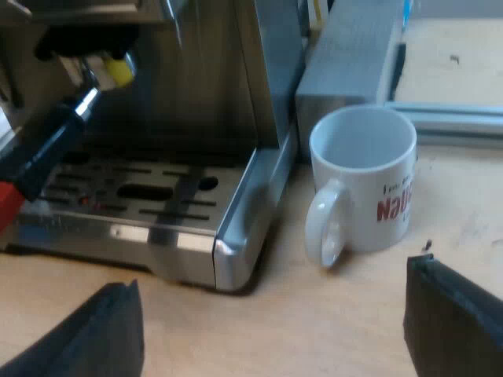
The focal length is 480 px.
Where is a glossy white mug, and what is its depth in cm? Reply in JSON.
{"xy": [362, 144], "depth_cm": 41.9}
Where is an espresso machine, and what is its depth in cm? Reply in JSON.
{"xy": [152, 104], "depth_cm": 46.2}
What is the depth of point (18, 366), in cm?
7.2
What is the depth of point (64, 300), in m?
0.435
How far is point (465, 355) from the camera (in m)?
0.086
